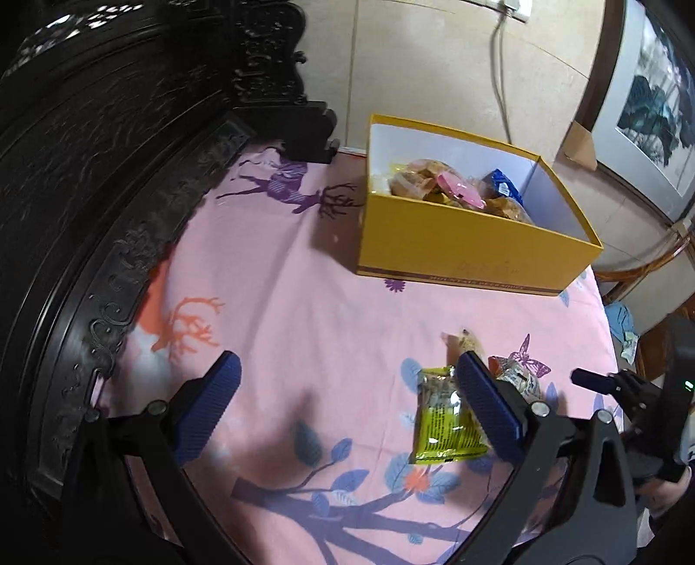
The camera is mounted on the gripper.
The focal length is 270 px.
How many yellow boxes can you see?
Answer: Just one.
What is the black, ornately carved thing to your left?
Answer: A piece of dark carved furniture.
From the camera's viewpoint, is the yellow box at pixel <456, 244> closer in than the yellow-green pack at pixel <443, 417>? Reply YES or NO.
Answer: NO.
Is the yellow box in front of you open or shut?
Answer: The yellow box is open at the top.
